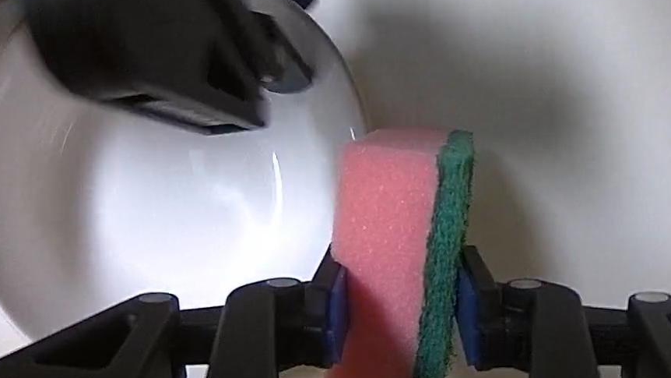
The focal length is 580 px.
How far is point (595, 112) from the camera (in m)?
0.30
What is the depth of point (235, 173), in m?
0.24
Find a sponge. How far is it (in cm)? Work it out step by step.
Position in the image: (402, 196)
Opposite edges: (336, 258), (456, 272)
Size in pixels = √((456 − 336)² + (272 − 258)²) = 121 px
Actual size ≈ 2.6 cm
Distance from the camera = focal length × actual size ÷ size in pixels = 580 × 2.6 ÷ 121 = 12.5 cm
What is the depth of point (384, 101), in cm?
27.9
